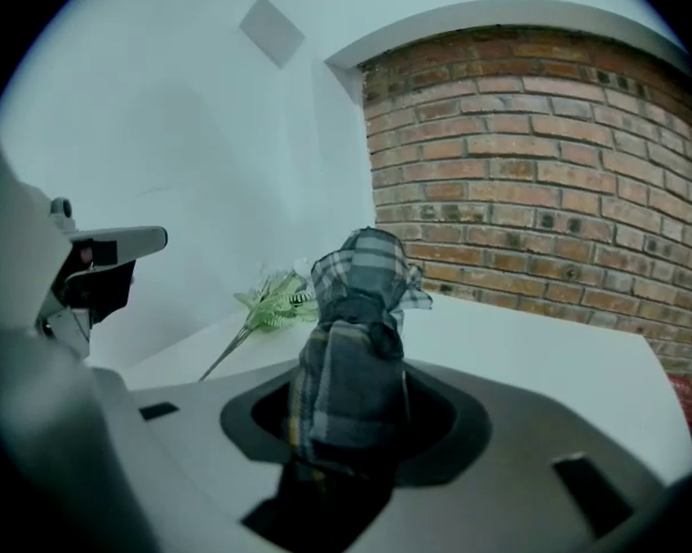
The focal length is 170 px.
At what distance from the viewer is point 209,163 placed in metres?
0.324

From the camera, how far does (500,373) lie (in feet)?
0.480

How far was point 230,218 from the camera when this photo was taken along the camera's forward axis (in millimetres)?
399

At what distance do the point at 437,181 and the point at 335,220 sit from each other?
0.313 meters

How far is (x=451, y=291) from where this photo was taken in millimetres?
497

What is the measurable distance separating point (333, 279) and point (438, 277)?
0.501 meters

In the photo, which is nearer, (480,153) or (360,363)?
(360,363)

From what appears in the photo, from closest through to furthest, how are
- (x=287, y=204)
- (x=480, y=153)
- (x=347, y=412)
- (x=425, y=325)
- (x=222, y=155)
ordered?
(x=347, y=412), (x=425, y=325), (x=480, y=153), (x=222, y=155), (x=287, y=204)

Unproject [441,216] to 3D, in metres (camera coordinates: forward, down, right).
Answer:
(0.443, -0.174, 0.273)

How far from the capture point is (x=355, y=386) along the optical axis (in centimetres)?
7.1

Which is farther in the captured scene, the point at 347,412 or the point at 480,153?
the point at 480,153

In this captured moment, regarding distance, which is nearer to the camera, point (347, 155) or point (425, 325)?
point (425, 325)

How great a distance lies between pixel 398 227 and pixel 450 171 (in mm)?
231

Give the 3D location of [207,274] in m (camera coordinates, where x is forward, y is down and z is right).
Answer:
(0.376, -0.003, -0.353)

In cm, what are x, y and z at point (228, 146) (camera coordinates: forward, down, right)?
(34.5, -34.3, -31.5)

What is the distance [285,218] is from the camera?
1.714ft

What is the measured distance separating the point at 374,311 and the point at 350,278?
0.025 metres

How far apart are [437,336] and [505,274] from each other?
351 mm

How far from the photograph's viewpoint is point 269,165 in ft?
1.457

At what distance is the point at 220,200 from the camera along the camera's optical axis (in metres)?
0.370

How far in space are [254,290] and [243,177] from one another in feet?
1.060

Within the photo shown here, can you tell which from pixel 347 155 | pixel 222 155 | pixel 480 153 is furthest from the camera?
pixel 347 155

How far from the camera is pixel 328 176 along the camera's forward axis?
43.3 cm
